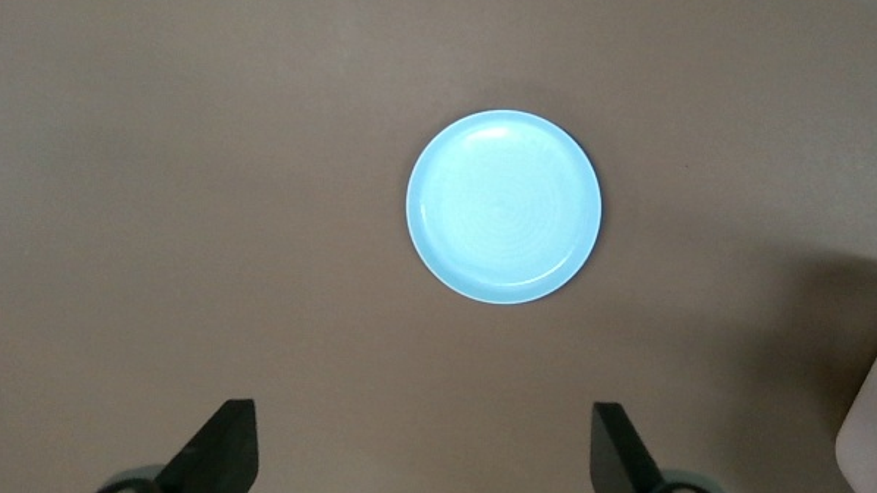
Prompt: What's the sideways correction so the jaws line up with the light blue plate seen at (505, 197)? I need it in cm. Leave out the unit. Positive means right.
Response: 5.4

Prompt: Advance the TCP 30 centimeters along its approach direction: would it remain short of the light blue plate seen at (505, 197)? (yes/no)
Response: yes

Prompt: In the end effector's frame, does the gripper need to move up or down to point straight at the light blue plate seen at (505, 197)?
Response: up

